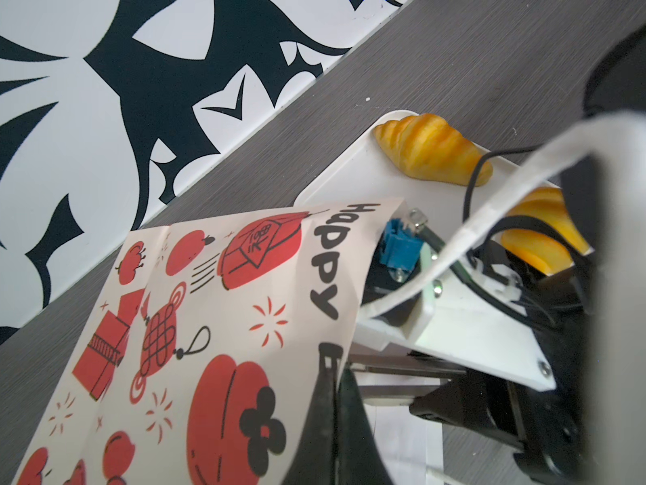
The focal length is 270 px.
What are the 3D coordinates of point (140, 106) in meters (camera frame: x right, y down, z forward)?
(-0.239, -0.168, 0.359)

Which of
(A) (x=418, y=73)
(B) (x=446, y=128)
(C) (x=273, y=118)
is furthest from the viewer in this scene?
(C) (x=273, y=118)

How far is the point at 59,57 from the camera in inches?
11.46

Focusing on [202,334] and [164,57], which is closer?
[202,334]

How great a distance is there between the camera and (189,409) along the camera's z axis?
12.0cm

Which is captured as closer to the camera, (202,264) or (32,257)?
(202,264)

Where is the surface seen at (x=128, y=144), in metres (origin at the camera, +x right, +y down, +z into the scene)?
(-0.265, -0.127, 0.375)

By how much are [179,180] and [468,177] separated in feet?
1.41

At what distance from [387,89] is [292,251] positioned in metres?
0.39

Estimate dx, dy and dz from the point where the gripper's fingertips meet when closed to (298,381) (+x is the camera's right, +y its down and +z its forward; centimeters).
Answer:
(-1.2, -0.1, 0.2)

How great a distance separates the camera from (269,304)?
11.8 centimetres

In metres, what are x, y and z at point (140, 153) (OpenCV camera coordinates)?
(-0.259, -0.120, 0.391)

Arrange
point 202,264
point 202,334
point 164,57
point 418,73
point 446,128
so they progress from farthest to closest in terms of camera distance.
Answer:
point 418,73 > point 164,57 > point 446,128 > point 202,264 > point 202,334

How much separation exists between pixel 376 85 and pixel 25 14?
407mm

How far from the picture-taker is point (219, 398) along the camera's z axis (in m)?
0.11

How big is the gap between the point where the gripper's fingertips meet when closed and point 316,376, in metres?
0.007

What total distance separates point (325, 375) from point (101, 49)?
0.41 metres

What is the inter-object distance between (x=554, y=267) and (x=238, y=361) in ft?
0.90

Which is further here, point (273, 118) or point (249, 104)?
point (273, 118)

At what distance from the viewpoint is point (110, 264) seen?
0.40m

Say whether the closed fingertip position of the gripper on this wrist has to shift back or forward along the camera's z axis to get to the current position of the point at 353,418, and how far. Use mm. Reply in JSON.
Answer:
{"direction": "back", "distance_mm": 24}

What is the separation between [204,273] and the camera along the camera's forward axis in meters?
0.16

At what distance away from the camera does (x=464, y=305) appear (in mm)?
108

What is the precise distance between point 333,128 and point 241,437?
386 mm

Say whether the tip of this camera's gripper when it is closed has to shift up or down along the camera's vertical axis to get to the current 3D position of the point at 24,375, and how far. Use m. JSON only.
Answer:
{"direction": "down", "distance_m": 0.108}

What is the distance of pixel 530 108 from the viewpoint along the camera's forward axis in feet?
1.11

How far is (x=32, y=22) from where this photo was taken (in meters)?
0.27
